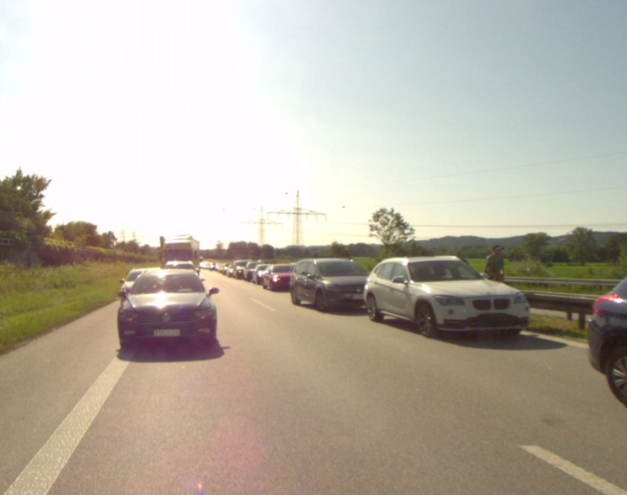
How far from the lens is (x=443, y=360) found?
8.85 m

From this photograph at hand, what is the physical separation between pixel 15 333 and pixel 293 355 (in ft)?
21.4

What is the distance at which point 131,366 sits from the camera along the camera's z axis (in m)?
7.80

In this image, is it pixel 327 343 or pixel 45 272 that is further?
pixel 45 272

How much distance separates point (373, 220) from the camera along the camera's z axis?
7115cm

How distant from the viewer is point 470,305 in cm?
998

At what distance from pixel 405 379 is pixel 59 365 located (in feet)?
17.8

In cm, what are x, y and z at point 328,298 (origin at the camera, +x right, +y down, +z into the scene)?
(26, 151, 1539)

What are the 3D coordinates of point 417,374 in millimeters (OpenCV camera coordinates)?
(1395, 1869, 8053)

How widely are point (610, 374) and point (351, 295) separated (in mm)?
9670

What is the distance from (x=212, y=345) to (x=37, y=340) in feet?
15.8

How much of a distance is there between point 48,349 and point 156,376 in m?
3.93

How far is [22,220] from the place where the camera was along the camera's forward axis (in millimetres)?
23061

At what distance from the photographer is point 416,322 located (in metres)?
10.9

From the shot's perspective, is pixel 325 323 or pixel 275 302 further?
pixel 275 302

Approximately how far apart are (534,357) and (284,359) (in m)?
3.90

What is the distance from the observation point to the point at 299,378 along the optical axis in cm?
729

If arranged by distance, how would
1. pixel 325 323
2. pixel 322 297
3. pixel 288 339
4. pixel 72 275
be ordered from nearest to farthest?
pixel 288 339, pixel 325 323, pixel 322 297, pixel 72 275

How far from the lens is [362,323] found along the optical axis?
44.8 ft

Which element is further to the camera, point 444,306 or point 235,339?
point 235,339

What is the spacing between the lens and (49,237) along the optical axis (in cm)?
3224

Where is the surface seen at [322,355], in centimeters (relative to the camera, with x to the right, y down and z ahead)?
(4, 189, 911)

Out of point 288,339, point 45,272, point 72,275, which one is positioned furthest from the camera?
point 72,275
